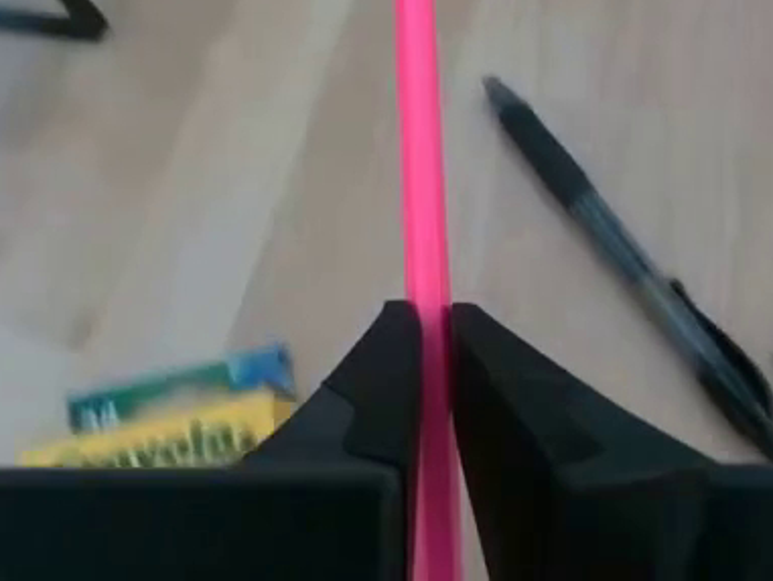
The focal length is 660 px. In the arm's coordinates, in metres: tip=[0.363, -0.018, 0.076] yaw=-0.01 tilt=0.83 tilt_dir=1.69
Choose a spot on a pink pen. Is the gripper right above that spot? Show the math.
Pink pen: at (416, 155)
Where the gripper would land: (454, 421)
Offset right in the image ≈ -0.001 m
Offset up in the image ≈ 0.029 m
Image right, in the arm's axes = (cos(yaw), sin(yaw)) = (cos(-0.01), sin(-0.01)) = (1.000, -0.010)
Image up, in the arm's axes = (-sin(yaw), cos(yaw)) = (0.010, 1.000)
Move = offset right · image right + offset up · image up = -0.001 · (1.000, -0.010) + 0.029 · (0.010, 1.000) = (-0.001, 0.029) m
New position = tip + move = (0.363, -0.018) + (-0.001, 0.029) = (0.362, 0.011) m
Length of the move = √((-0.001)² + 0.029²) = 0.029 m
Lined up (within 0.02 m)? 0.029 ≥ 0.02, so no
